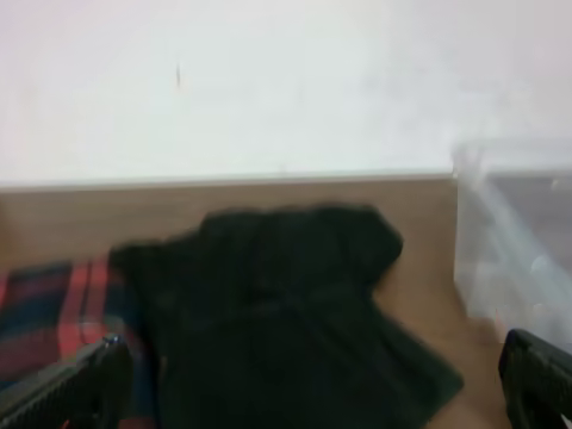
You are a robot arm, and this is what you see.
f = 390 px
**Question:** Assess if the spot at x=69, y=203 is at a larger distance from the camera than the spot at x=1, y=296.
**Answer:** yes

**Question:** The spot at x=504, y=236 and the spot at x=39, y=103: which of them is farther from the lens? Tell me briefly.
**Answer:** Probably the spot at x=39, y=103.

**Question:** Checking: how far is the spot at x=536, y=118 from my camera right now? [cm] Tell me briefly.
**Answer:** 55 cm or so.

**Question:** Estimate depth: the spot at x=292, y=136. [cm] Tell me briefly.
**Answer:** I'd estimate 60 cm.

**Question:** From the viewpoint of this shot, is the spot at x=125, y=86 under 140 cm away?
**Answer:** yes

